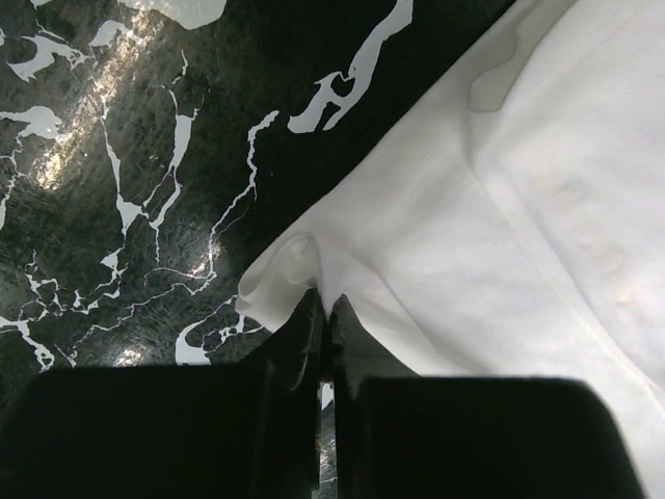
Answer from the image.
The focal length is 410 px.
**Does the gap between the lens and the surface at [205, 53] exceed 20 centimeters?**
No

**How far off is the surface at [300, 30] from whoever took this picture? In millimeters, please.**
118 millimeters

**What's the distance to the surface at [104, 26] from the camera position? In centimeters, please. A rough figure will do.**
11 centimeters

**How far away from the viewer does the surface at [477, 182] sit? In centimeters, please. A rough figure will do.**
15 centimeters

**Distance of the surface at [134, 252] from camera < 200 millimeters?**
Yes

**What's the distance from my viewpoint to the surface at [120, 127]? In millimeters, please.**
122 millimeters

